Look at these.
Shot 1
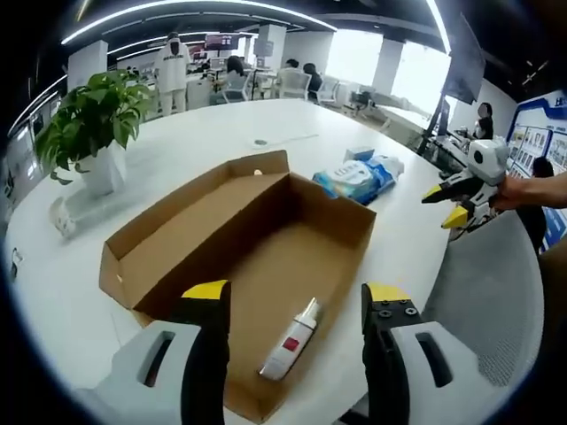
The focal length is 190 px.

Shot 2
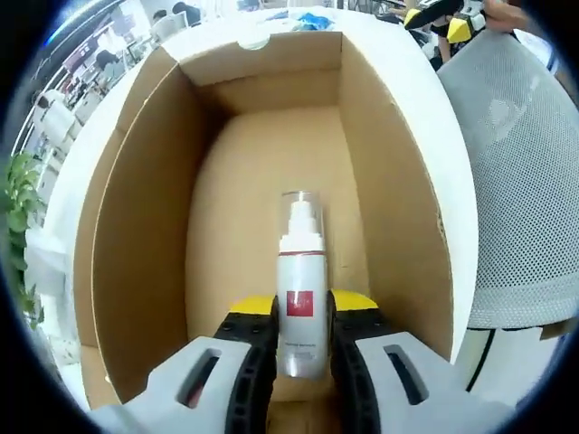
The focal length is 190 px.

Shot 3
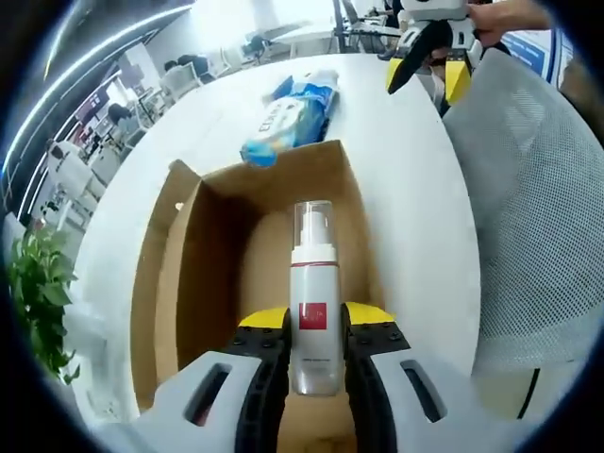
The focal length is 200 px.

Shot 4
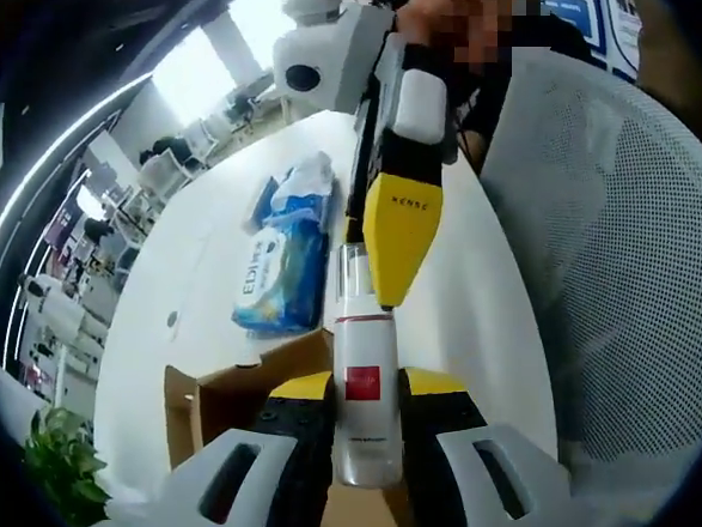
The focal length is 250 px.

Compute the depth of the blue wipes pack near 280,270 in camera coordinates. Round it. 11 inches
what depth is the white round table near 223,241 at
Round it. 19 inches
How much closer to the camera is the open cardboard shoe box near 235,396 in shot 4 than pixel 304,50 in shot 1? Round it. 184 inches
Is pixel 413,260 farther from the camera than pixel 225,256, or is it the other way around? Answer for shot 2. Pixel 225,256
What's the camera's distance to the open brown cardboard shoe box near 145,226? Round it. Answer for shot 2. 4 inches
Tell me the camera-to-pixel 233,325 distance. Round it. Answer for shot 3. 7 inches
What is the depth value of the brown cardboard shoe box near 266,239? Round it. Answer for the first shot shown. 12 inches
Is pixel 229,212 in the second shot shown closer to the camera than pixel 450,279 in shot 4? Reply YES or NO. YES
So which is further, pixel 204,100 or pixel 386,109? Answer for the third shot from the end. Pixel 204,100
